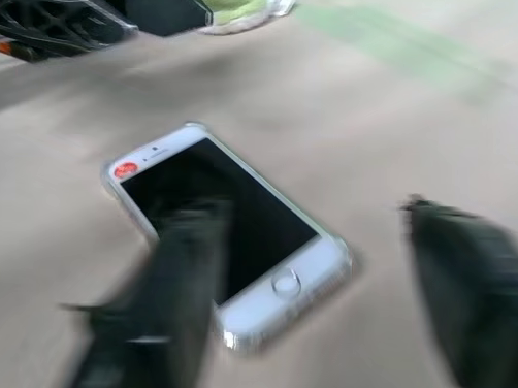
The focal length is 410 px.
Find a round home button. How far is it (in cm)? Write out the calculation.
Pixel: (285, 282)
Edges: (279, 271), (292, 297)
Apparent size = sqrt((292 - 279)**2 + (297 - 271)**2) = 29 px
True size ~ 1.1 cm
Distance = focal length * true size / apparent size = 410 * 1.1 / 29 = 15.6 cm
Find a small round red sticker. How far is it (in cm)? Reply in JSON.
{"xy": [125, 168], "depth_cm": 20.2}
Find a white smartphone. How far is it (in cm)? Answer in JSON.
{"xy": [287, 261], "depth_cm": 15.6}
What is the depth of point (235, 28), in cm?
30.2
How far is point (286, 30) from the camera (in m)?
0.298
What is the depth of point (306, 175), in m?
0.189
